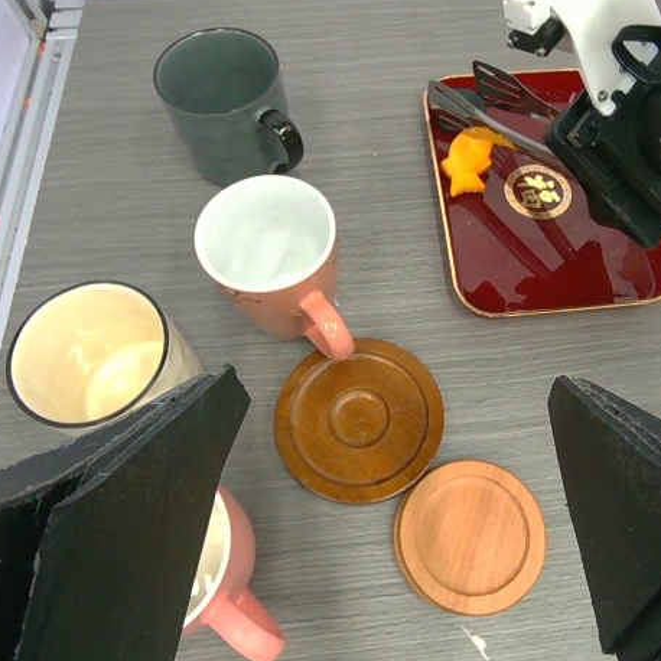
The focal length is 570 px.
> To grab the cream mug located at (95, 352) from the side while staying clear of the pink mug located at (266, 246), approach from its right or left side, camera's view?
left
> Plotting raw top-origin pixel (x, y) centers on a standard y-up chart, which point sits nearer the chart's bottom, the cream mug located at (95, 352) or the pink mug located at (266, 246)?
the pink mug
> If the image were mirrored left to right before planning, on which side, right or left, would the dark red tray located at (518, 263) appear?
left
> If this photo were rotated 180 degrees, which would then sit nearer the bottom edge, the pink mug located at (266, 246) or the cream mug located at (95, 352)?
the pink mug
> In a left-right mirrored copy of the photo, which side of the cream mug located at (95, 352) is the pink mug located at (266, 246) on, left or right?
left
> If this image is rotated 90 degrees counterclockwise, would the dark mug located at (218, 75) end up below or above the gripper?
below
